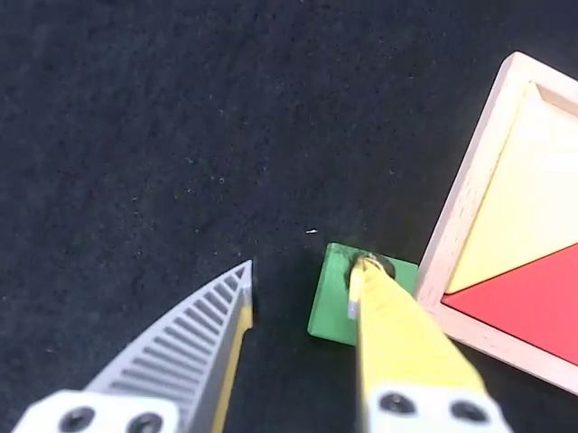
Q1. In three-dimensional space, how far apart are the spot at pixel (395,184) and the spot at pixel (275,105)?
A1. About 6 cm apart.

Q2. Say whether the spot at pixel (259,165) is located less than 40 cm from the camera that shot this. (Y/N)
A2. Y

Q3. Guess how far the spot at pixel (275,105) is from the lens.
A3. Estimated at 17 cm.

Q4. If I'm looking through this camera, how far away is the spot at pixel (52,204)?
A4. Roughly 16 cm from the viewpoint.

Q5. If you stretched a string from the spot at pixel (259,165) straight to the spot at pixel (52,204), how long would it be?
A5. Roughly 8 cm.

